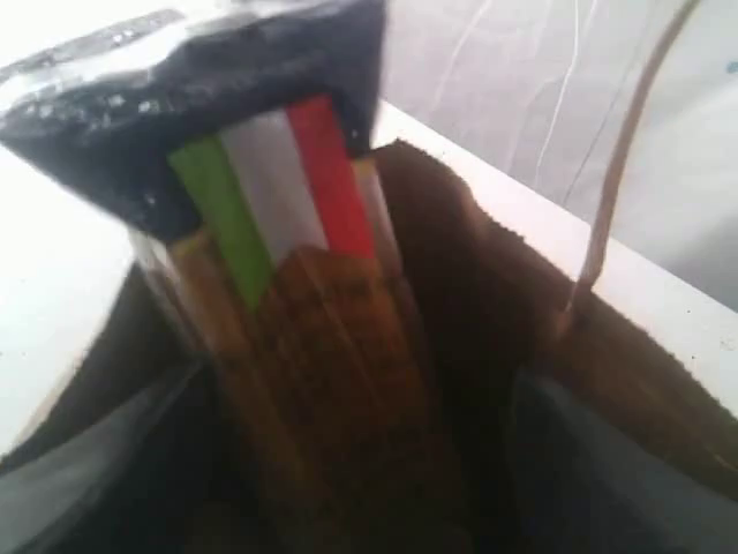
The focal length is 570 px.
How far from the camera would you say pixel x=520, y=390 is?
Answer:
~10.9 cm
Could you estimate how far pixel x=22, y=201 is from the camera?
Answer:
~52.9 cm
Identify the one closer to the camera: pixel x=67, y=285 or pixel x=612, y=69.
Answer:
Pixel x=67, y=285
Of pixel x=623, y=95 and pixel x=439, y=32, is the latter farther from the camera? Write 1 for yes and 0 for no.
Answer:
1
From the camera, how far is pixel x=100, y=493?
Answer:
~6.7 cm
Please compute the straight-line distance between pixel x=22, y=201 and pixel x=623, y=95.
Answer:
~58.5 cm
what's the real distance pixel x=612, y=69 to pixel x=439, y=32
Answer:
~22.8 cm
